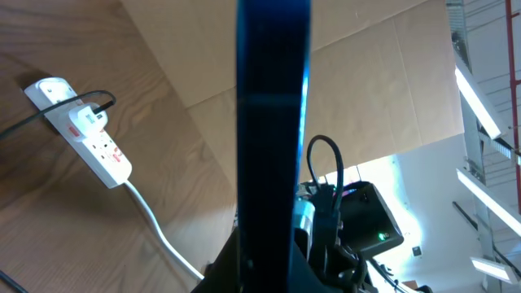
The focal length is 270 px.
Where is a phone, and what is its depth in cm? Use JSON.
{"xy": [273, 122], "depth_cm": 4.8}
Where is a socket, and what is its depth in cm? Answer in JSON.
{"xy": [85, 134], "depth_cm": 41.9}
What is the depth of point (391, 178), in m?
3.675
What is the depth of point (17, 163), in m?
0.360
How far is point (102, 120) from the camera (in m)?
0.450
